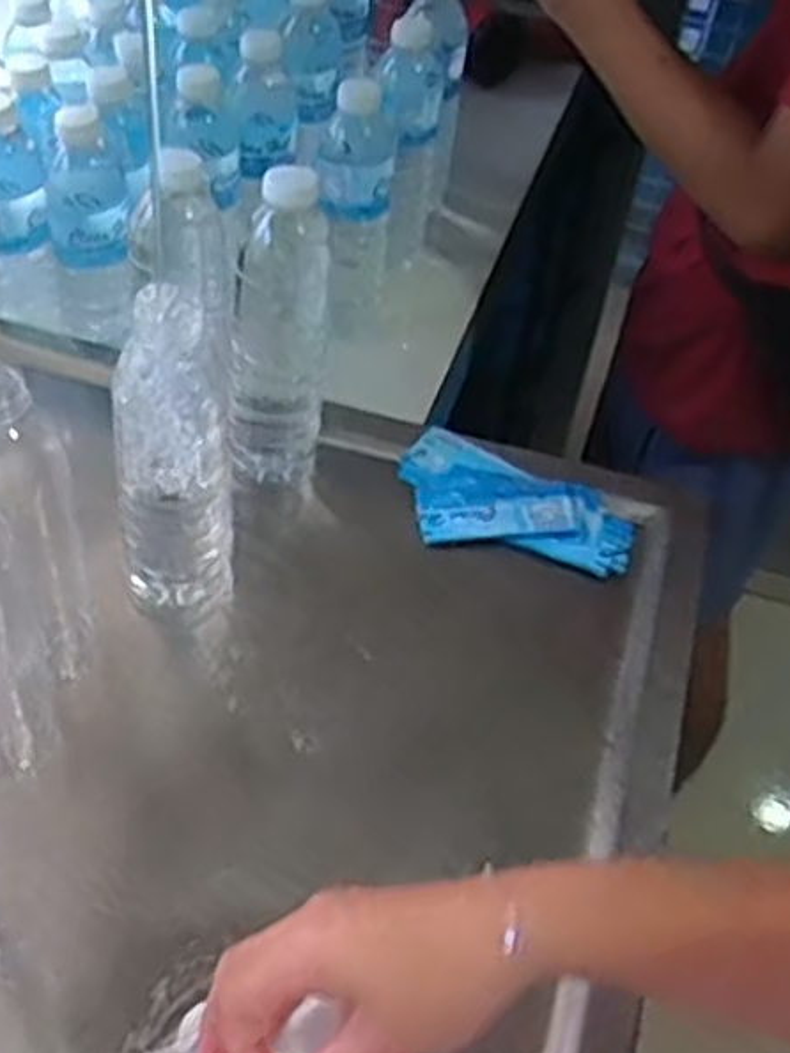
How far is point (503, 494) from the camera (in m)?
0.74
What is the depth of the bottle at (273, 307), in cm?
70.0
